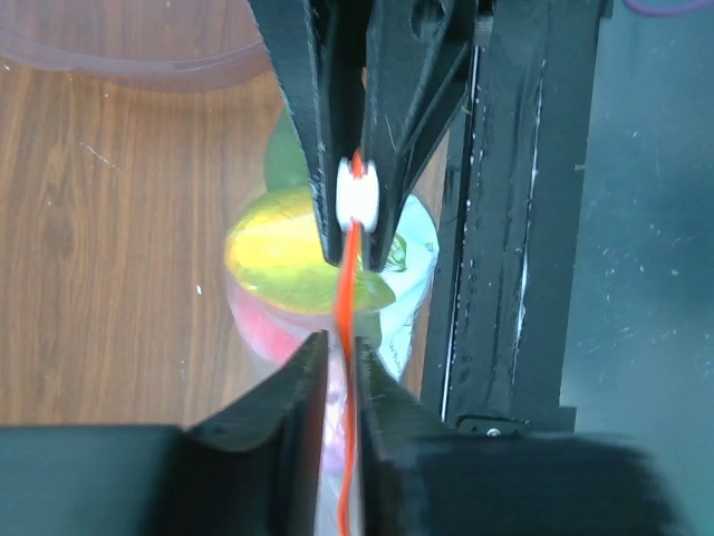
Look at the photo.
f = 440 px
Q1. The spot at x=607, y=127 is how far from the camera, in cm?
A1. Roughly 41.9 cm from the viewpoint.

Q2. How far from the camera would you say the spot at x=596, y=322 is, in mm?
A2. About 425 mm.

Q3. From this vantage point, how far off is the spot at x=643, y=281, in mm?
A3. The depth is 424 mm.

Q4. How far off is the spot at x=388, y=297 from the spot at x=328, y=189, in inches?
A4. roughly 2.2 in

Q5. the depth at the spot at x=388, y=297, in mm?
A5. 172 mm.

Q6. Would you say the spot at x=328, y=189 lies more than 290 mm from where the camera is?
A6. no

